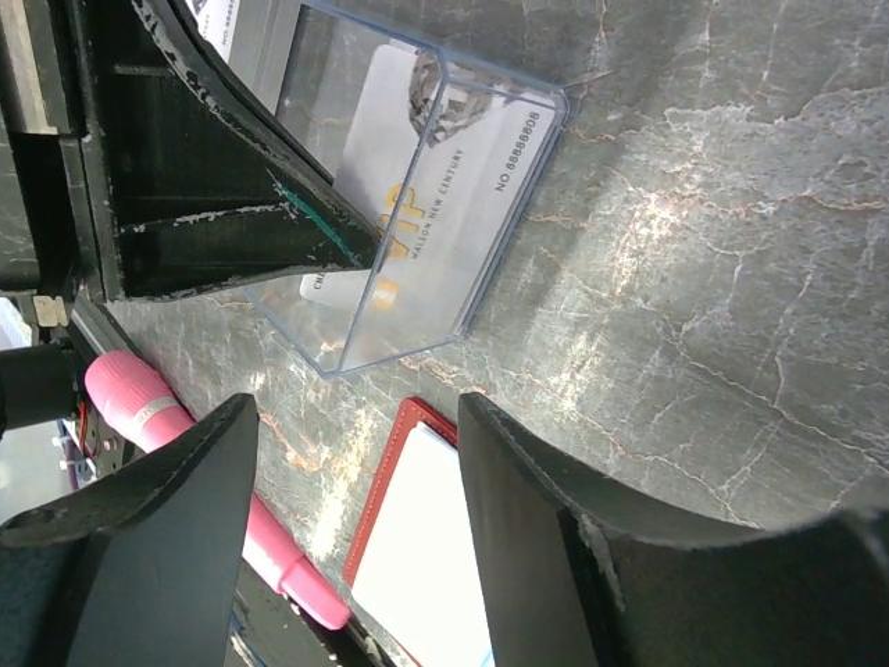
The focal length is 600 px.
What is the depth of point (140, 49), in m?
0.14
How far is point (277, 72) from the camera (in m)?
0.26
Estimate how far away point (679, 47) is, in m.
0.15
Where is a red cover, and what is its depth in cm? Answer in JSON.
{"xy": [416, 413], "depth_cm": 23.7}
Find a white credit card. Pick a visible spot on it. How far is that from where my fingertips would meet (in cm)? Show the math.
Where the fingertips would meet: pixel (357, 405), depth ≈ 14.9 cm
White credit card: pixel (489, 131), depth ≈ 17.7 cm
Forward = object depth - fingertip depth = 17.7 - 14.9 = 2.8 cm
Right of the fingertips ≈ 3.9 cm
Down from the fingertips ≈ -7.8 cm
Straight-line distance = √(forward² + right² + down²) = √(2.8² + 3.9² + (-7.8)²) = 9.2 cm
